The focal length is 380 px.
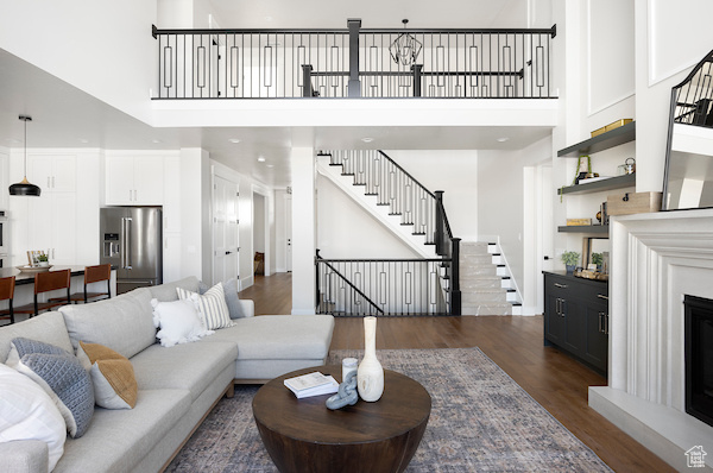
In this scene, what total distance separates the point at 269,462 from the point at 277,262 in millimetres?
9984

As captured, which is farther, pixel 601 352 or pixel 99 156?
pixel 99 156

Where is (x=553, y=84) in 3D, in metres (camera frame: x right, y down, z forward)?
(2.54, -1.95, 4.92)

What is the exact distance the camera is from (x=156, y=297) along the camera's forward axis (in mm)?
3234

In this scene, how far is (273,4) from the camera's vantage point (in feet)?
22.1

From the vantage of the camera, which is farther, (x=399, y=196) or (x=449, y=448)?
(x=399, y=196)

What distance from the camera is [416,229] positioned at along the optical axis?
7836 millimetres

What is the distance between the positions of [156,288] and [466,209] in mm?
6502

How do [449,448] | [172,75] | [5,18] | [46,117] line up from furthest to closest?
[172,75] > [46,117] > [5,18] > [449,448]

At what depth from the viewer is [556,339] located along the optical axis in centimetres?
425

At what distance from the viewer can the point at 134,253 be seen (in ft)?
19.8

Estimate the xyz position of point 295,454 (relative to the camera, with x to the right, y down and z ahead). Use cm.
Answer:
(-27, 97, 170)

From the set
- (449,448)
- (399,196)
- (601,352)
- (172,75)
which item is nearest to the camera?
(449,448)

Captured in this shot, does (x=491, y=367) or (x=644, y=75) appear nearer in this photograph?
(x=644, y=75)

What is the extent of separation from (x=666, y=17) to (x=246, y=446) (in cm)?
414

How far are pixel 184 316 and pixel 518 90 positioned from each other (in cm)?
619

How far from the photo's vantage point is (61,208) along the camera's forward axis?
608 centimetres

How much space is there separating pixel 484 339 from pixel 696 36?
3515 millimetres

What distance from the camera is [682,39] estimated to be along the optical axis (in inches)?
105

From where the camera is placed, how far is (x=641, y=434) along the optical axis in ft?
8.04

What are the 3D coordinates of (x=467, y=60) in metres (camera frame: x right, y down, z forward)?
(2.51, -3.99, 8.62)

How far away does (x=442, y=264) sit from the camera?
6.54m

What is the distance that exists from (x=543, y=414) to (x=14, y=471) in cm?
300
